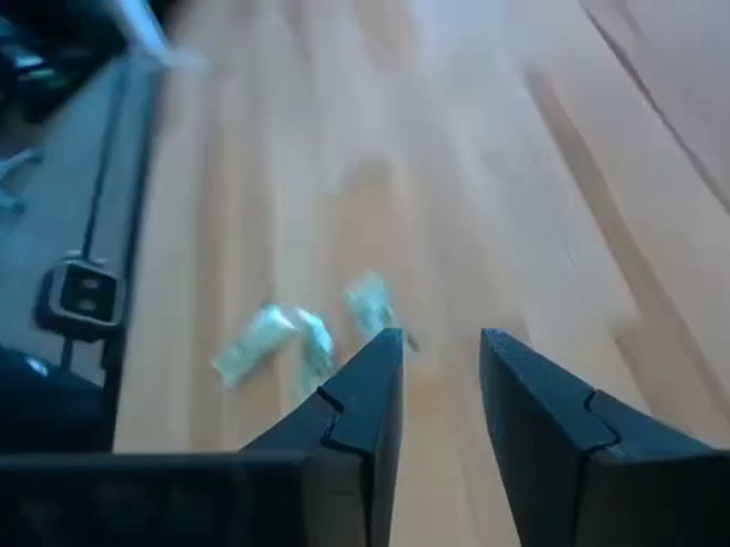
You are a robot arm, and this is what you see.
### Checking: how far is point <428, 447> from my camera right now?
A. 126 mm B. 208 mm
B. 208 mm

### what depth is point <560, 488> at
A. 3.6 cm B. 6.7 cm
B. 6.7 cm

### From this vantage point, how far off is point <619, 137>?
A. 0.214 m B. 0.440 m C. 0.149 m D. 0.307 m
A. 0.214 m

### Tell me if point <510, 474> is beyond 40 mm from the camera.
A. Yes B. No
A. Yes

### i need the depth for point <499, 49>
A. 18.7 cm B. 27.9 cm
B. 27.9 cm

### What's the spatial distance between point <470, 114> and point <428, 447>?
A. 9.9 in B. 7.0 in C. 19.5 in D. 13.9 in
B. 7.0 in

